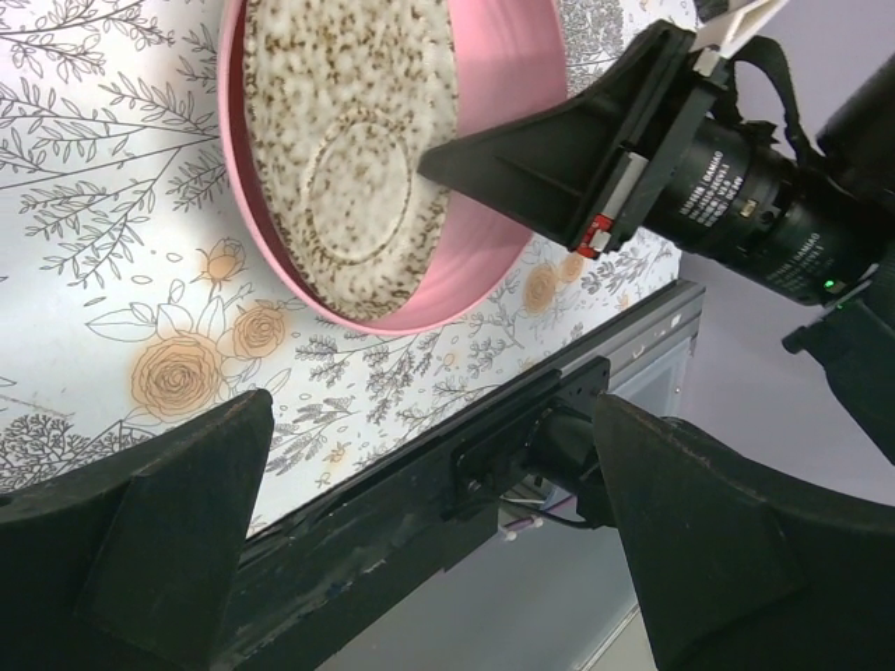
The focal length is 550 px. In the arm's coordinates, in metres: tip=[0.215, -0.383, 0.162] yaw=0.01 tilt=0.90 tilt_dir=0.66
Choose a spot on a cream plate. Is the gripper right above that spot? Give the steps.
Cream plate: at (350, 77)
Going straight down, the gripper lands at: (208, 295)
Offset right in the picture ≈ 0.058 m
Offset up in the picture ≈ 0.088 m
Picture right, in the arm's axes = (cos(yaw), sin(yaw)) = (cos(0.01), sin(0.01)) = (1.000, 0.010)
Picture up, in the arm's axes = (-sin(yaw), cos(yaw)) = (-0.010, 1.000)
Move = offset right · picture right + offset up · picture up = 0.058 · (1.000, 0.010) + 0.088 · (-0.010, 1.000) = (0.057, 0.089) m
Target = tip + move = (0.215, -0.383) + (0.057, 0.089) = (0.272, -0.294) m
Distance to move = √(0.057² + 0.089²) = 0.106 m
Lined up (within 0.02 m)? 0.106 ≥ 0.02, so no
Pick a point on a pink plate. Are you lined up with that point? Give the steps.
Pink plate: at (508, 41)
Going straight down, the gripper lands at: (208, 295)
Offset right in the picture ≈ 0.162 m
Offset up in the picture ≈ 0.111 m
Picture right, in the arm's axes = (cos(yaw), sin(yaw)) = (cos(0.01), sin(0.01)) = (1.000, 0.010)
Picture up, in the arm's axes = (-sin(yaw), cos(yaw)) = (-0.010, 1.000)
Move = offset right · picture right + offset up · picture up = 0.162 · (1.000, 0.010) + 0.111 · (-0.010, 1.000) = (0.161, 0.113) m
Target = tip + move = (0.215, -0.383) + (0.161, 0.113) = (0.376, -0.270) m
Distance to move = √(0.161² + 0.113²) = 0.197 m
Lined up (within 0.02 m)? 0.197 ≥ 0.02, so no
